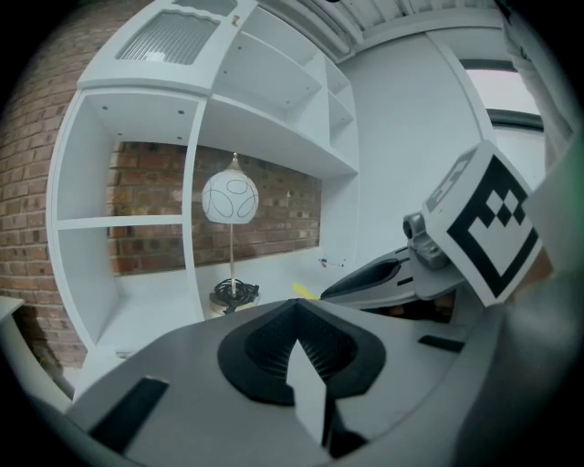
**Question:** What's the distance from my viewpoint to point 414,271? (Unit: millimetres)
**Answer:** 76 millimetres

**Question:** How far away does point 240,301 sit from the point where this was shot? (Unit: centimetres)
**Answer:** 31.7 centimetres

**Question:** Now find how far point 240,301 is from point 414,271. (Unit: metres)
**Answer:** 0.360 metres

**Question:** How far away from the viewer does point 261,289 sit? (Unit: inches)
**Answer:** 18.3 inches

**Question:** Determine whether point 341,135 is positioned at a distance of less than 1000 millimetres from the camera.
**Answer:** Yes

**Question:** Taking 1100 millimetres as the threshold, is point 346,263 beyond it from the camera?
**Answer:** No

